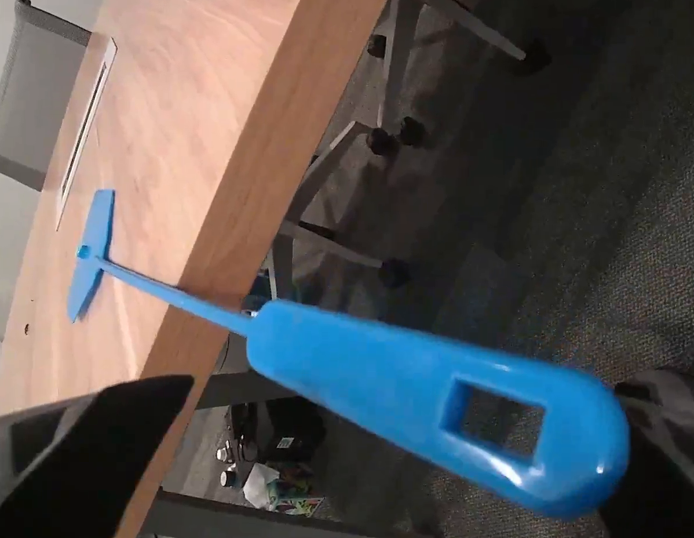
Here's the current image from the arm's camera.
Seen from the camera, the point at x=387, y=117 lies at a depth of 1.330 metres.
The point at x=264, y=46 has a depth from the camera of 0.222 metres.
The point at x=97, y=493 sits 0.089 metres from the camera.
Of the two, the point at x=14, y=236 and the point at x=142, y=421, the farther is the point at x=14, y=236.
